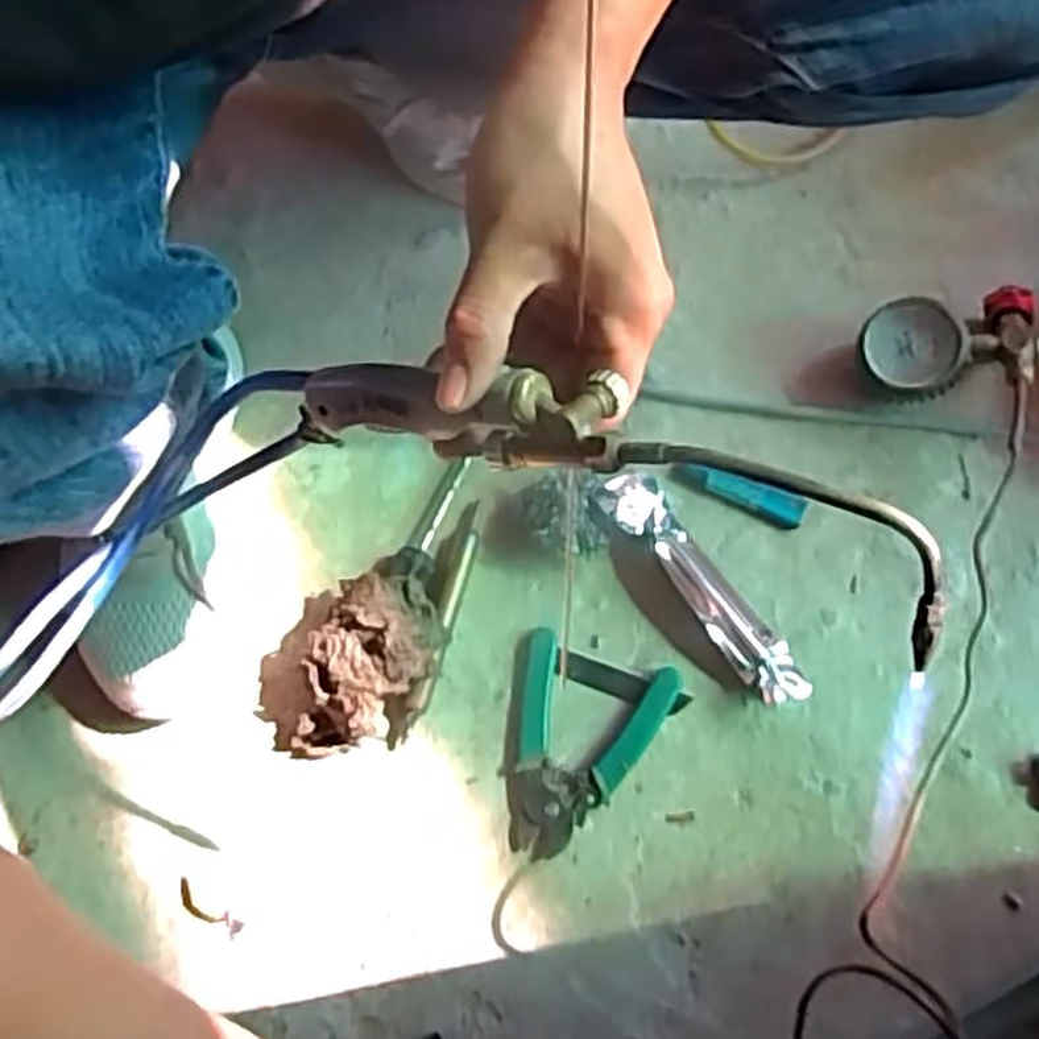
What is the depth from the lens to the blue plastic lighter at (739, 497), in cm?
65.9
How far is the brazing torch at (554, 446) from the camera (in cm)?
37.0
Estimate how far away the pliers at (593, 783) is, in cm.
61.3
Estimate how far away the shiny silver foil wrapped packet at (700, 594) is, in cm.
63.4
